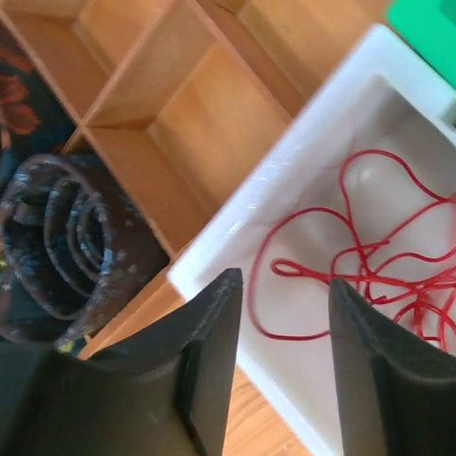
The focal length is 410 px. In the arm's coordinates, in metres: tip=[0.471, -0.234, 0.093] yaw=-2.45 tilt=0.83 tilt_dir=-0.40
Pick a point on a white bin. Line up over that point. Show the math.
White bin: at (256, 214)
Going straight down, the gripper lands at: (345, 251)
Error right in the picture: about -0.010 m
Error up in the picture: about 0.024 m
Picture right, in the arm's axes = (cos(yaw), sin(yaw)) = (cos(-2.45), sin(-2.45)) = (-0.770, -0.638)
Picture up, in the arm's axes = (-sin(yaw), cos(yaw)) = (0.638, -0.770)
Move = error right * picture right + error up * picture up = -0.010 * (-0.770, -0.638) + 0.024 * (0.638, -0.770) = (0.023, -0.012) m
New position = tip + move = (0.471, -0.234) + (0.023, -0.012) = (0.494, -0.246) m
Length of the move = sqrt(0.023^2 + (-0.012)^2) = 0.026 m
Lined up already (within 0.02 m)? 0.026 >= 0.02, so no
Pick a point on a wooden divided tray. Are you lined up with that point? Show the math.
Wooden divided tray: at (161, 95)
Going straight down, the gripper lands at: (345, 251)
Error right in the picture: about -0.102 m
Error up in the picture: about 0.079 m
Picture right, in the arm's axes = (cos(yaw), sin(yaw)) = (cos(-2.45), sin(-2.45)) = (-0.770, -0.638)
Picture up, in the arm's axes = (-sin(yaw), cos(yaw)) = (0.638, -0.770)
Move = error right * picture right + error up * picture up = -0.102 * (-0.770, -0.638) + 0.079 * (0.638, -0.770) = (0.129, 0.004) m
New position = tip + move = (0.471, -0.234) + (0.129, 0.004) = (0.600, -0.230) m
Length of the move = sqrt(0.129^2 + 0.004^2) = 0.129 m
Lined up (within 0.02 m)? 0.129 >= 0.02, so no
